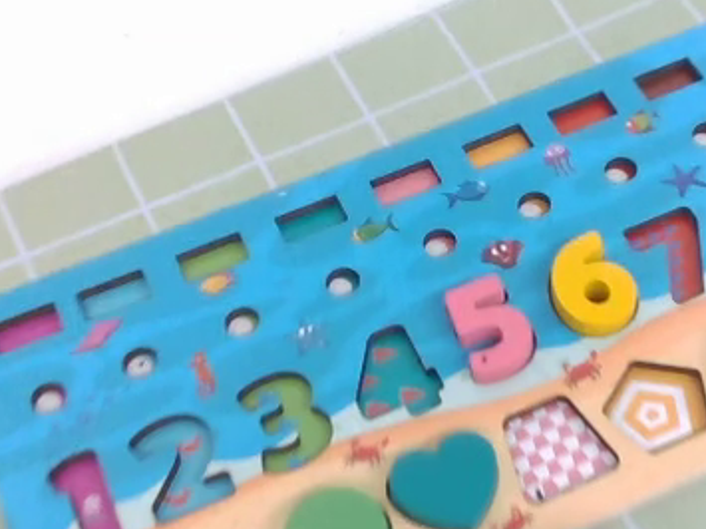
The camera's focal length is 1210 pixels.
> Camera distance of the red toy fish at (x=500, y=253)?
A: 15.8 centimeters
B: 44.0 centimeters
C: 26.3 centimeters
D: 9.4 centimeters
B: 44.0 centimeters
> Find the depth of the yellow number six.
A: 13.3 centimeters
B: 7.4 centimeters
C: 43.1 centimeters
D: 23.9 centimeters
C: 43.1 centimeters
